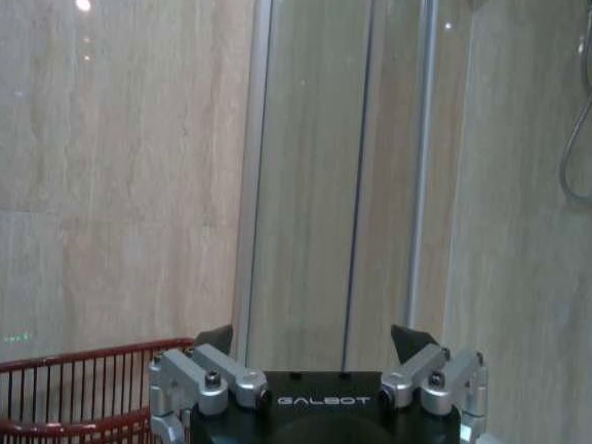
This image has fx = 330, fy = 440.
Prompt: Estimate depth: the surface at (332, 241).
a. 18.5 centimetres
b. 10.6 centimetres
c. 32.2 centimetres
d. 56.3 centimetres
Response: d.

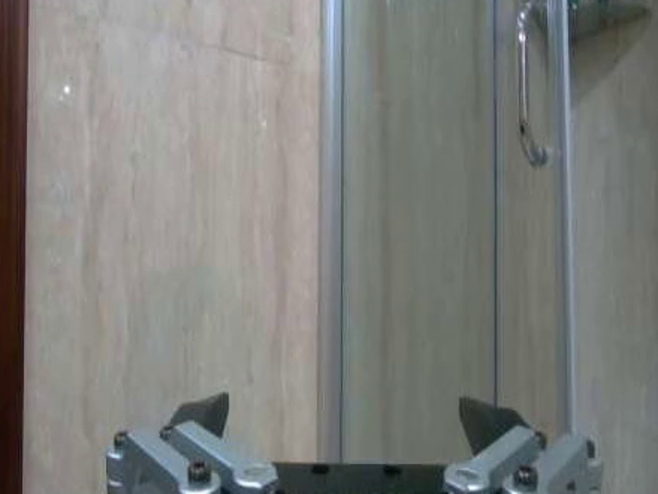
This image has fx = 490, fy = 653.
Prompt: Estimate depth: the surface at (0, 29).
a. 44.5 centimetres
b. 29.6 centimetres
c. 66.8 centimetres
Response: c.

